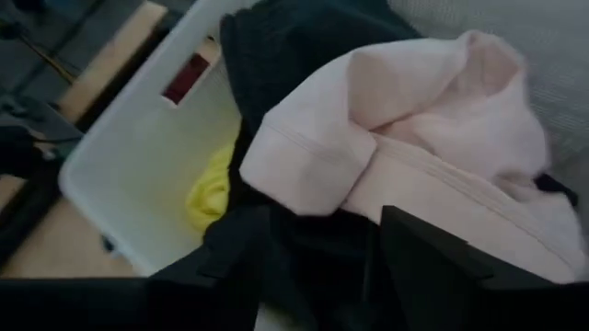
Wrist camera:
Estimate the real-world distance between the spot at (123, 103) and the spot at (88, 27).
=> ~258.4 cm
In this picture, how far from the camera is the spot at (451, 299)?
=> Its depth is about 6.4 cm.
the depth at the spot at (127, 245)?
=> I'd say 19.5 cm.
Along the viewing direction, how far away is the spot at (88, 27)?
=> 219.9 cm from the camera.
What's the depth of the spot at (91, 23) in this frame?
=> Around 220.9 cm.
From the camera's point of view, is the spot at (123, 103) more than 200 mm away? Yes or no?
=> yes
